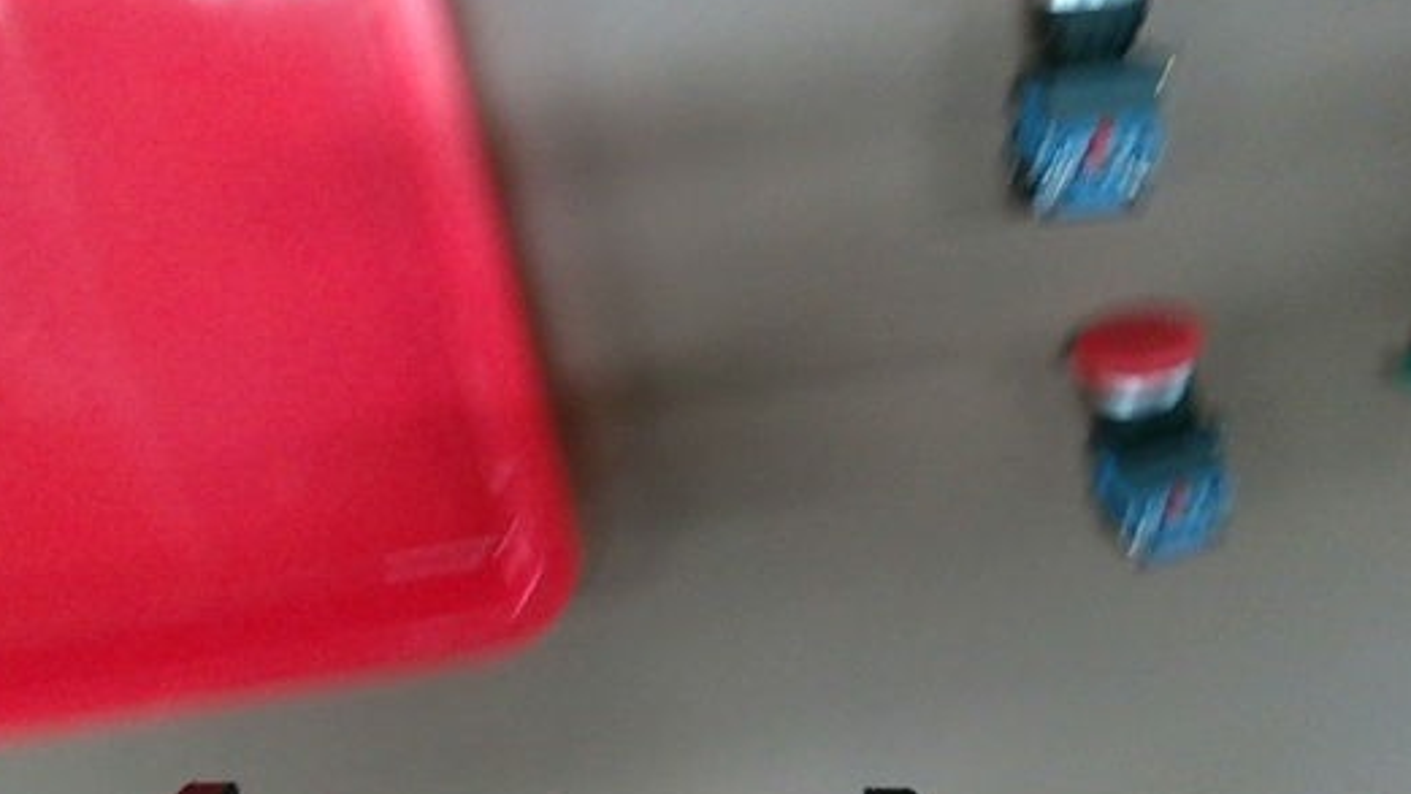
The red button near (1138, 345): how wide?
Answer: Around 4.0cm, I'd say.
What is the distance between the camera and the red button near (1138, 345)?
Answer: It's roughly 33.1cm from the lens.
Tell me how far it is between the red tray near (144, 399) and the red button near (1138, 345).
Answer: roughly 32.6cm
